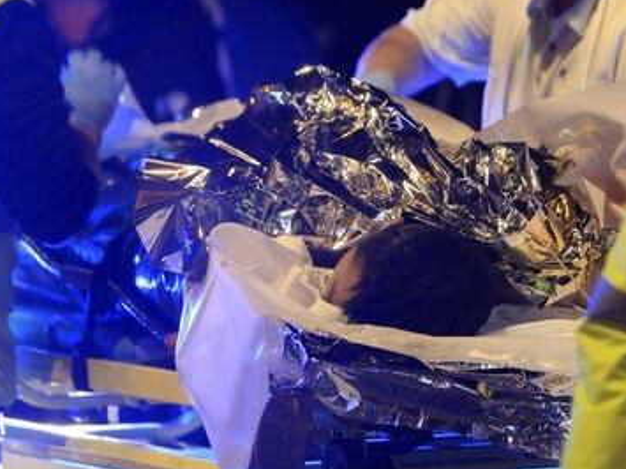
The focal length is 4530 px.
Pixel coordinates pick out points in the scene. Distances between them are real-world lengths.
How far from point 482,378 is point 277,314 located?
1.55 ft

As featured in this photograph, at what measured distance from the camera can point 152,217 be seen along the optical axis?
9.33m

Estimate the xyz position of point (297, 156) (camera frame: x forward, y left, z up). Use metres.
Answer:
(9.52, 0.03, 0.16)

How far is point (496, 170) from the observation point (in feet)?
30.9

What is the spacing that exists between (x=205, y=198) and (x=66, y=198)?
0.29 metres

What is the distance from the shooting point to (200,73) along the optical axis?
15.1 metres

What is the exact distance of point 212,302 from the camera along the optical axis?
28.9ft

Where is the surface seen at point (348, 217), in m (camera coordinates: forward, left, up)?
(9.30, -0.07, 0.03)

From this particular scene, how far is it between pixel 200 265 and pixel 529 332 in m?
0.87

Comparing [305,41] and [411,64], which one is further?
[305,41]

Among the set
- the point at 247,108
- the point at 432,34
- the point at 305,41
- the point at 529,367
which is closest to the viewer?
the point at 529,367

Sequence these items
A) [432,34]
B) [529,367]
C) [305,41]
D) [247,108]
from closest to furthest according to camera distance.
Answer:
1. [529,367]
2. [247,108]
3. [432,34]
4. [305,41]

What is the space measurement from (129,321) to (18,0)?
1223 mm

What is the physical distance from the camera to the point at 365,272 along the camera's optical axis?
848cm

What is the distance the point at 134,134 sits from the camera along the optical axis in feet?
36.6

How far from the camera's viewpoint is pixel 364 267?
850 centimetres

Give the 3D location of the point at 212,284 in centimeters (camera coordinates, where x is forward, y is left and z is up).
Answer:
(884, 20, -10)

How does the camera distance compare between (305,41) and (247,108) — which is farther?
(305,41)

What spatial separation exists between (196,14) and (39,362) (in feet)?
16.6

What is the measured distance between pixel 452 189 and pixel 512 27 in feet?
5.92

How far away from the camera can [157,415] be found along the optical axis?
1154 centimetres

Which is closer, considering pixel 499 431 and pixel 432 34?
pixel 499 431

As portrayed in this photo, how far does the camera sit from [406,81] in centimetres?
1140
